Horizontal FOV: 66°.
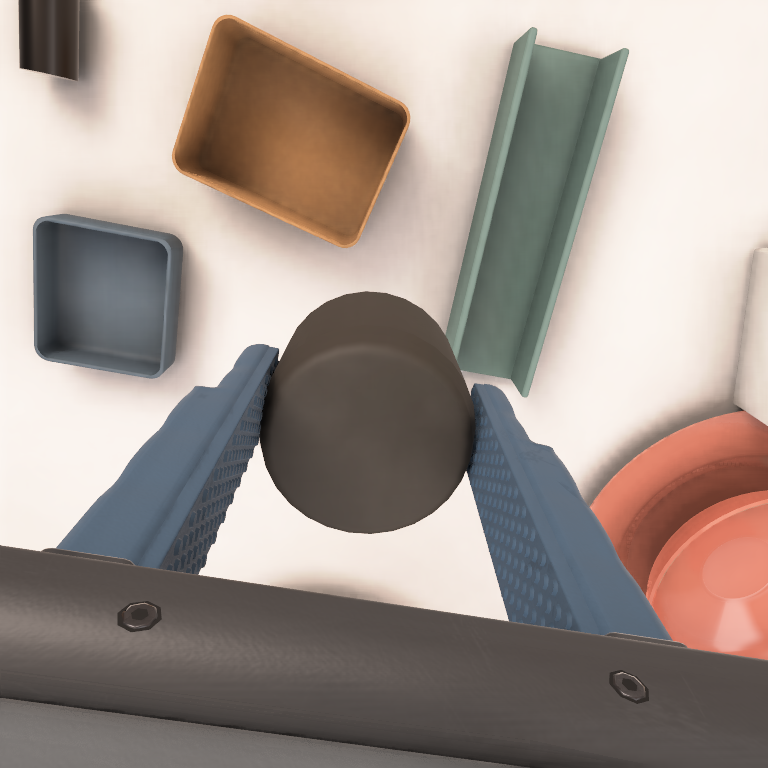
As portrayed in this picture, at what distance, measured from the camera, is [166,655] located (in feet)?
0.207

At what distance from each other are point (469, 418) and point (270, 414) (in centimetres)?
6.0

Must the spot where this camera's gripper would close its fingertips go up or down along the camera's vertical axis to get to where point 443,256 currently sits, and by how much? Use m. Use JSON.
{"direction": "up", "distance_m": 0.096}

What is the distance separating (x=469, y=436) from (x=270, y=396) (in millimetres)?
61

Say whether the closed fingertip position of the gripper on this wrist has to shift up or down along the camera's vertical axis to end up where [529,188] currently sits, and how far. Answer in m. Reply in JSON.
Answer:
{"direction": "up", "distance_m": 0.137}

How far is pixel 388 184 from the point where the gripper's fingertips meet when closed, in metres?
0.243

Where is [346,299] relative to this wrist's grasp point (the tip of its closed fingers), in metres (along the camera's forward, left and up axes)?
(0.010, 0.010, 0.036)

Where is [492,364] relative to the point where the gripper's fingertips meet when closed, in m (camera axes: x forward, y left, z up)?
(0.235, -0.086, 0.019)

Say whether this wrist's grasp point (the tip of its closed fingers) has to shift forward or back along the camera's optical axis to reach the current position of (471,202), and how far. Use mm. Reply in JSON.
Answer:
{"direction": "forward", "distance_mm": 203}

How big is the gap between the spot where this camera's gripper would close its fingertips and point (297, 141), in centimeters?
25.5

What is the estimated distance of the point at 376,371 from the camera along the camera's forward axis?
17.1cm

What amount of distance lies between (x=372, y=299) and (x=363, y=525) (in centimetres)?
8.0

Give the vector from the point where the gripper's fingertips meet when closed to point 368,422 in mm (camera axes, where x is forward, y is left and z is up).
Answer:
(-32, 0, -7)

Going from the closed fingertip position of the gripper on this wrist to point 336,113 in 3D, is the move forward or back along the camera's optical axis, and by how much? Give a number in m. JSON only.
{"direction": "forward", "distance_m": 0.180}

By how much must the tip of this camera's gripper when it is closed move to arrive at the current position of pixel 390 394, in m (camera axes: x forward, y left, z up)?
(-0.035, -0.006, 0.001)

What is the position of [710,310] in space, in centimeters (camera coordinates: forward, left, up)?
(43.9, -24.2, 5.5)

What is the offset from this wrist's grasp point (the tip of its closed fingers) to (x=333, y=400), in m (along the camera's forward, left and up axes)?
(-0.034, 0.011, 0.000)

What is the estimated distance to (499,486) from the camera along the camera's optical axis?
0.154 metres

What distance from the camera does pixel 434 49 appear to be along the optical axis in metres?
0.378

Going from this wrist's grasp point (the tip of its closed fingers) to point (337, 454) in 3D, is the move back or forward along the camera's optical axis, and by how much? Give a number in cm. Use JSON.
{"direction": "back", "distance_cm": 2.8}
